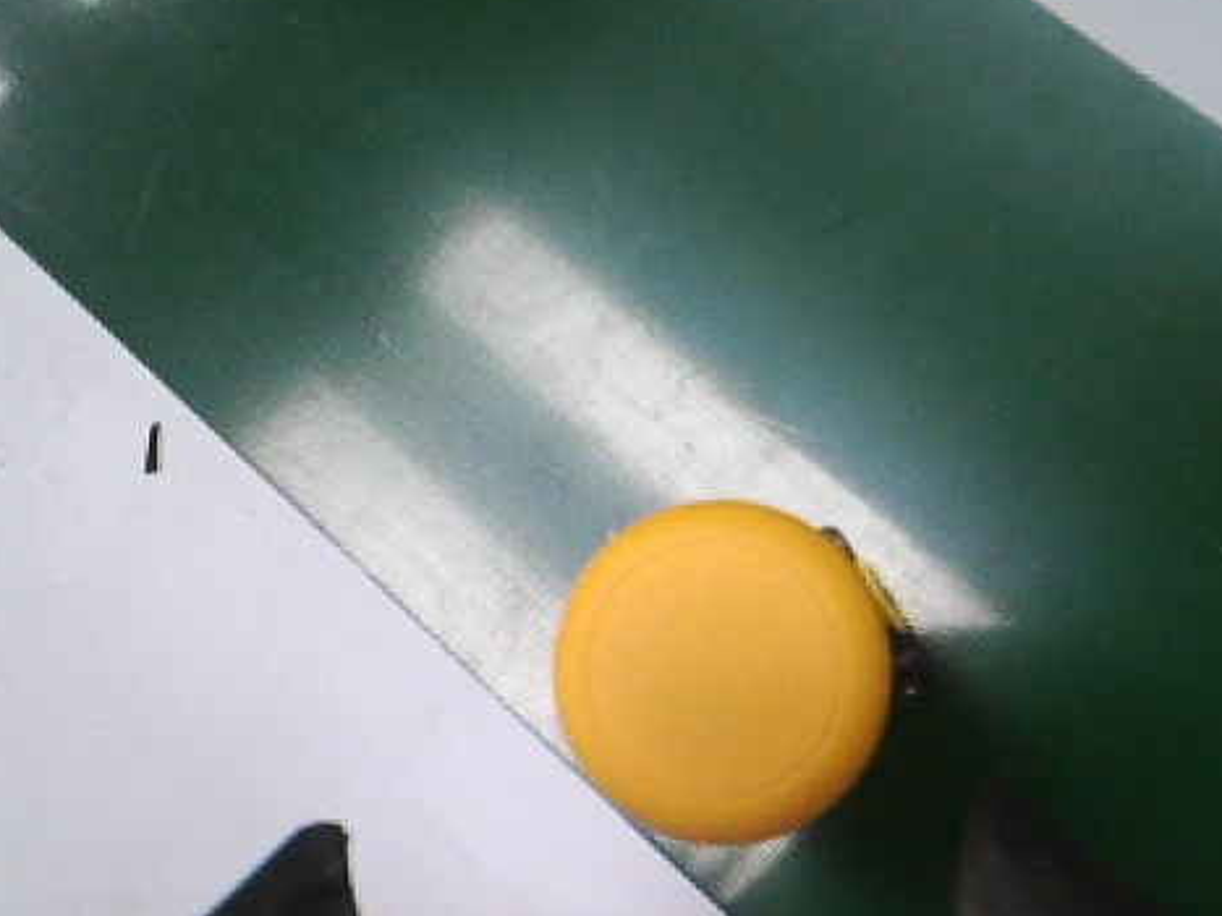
To fit around the yellow mushroom-capped button, the fingers should spread 3.3cm.
The distance from the camera to the yellow mushroom-capped button is 12.5cm.
